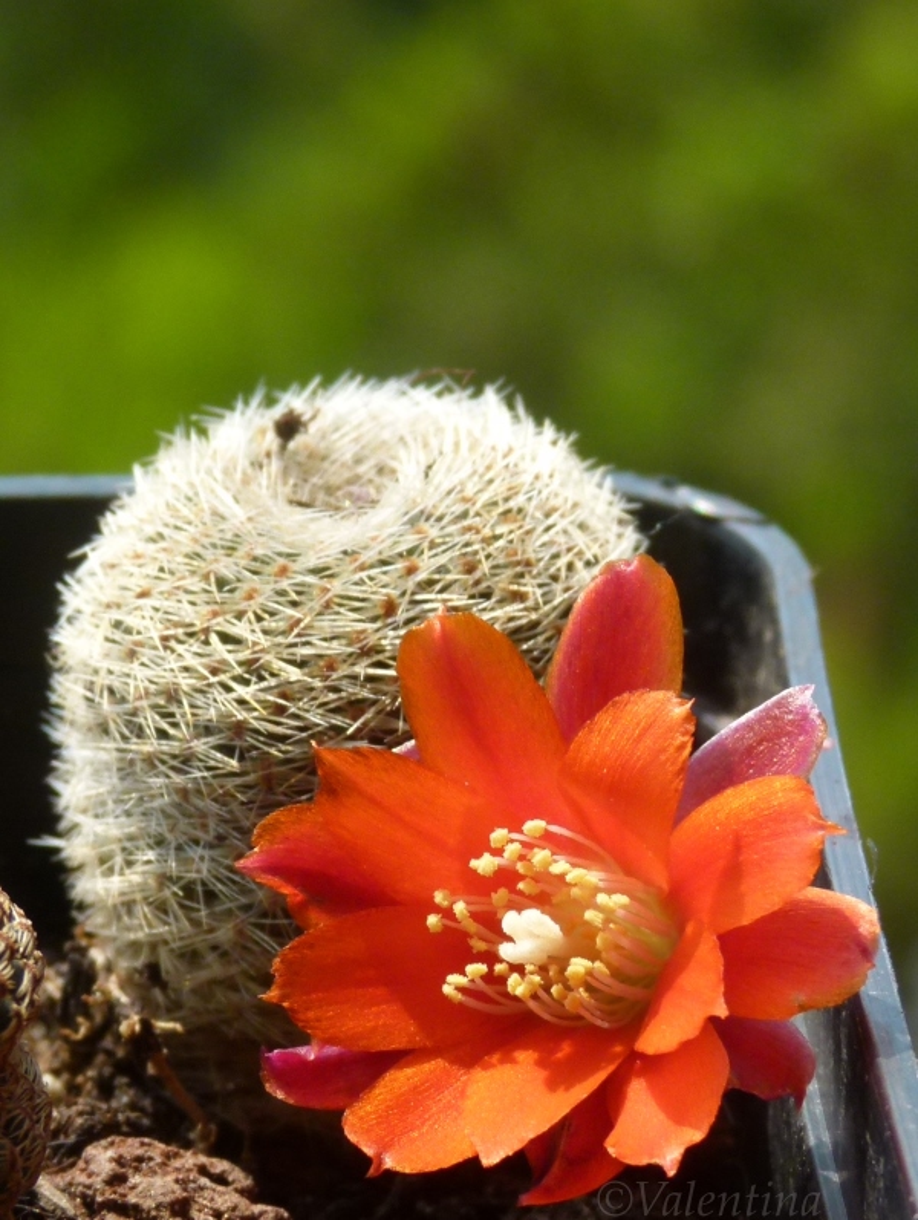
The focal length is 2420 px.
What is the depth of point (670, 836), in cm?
14.9
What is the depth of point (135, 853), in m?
0.180
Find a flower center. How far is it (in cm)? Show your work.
Position in the image: (559, 932)
Edge pixels: (433, 896), (666, 960)
Size in pixels = √((666 − 433)² + (960 − 896)²) = 242 px
Actual size ≈ 1.5 cm
Distance from the camera = focal length × actual size / size in pixels = 2420 × 1.5 / 242 = 15.0 cm
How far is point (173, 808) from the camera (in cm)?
17.7
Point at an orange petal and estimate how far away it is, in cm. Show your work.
Position in the image: (378, 983)
Edge pixels: (274, 968), (534, 1020)
Size in pixels = √((534 − 274)² + (1020 − 968)²) = 265 px
Actual size ≈ 1.7 cm
Distance from the camera = focal length × actual size / size in pixels = 2420 × 1.7 / 265 = 15.5 cm
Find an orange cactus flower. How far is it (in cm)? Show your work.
Position in the image: (557, 906)
Edge pixels: (300, 1104), (810, 691)
Size in pixels = √((810 − 300)² + (1104 − 691)²) = 656 px
Actual size ≈ 4.1 cm
Distance from the camera = focal length × actual size / size in pixels = 2420 × 4.1 / 656 = 15.1 cm
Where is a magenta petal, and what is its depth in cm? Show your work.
Position in the image: (758, 747)
Edge pixels: (677, 812), (819, 712)
Size in pixels = √((819 − 677)² + (812 − 712)²) = 174 px
Actual size ≈ 1.1 cm
Distance from the camera = focal length × actual size / size in pixels = 2420 × 1.1 / 174 = 15.3 cm
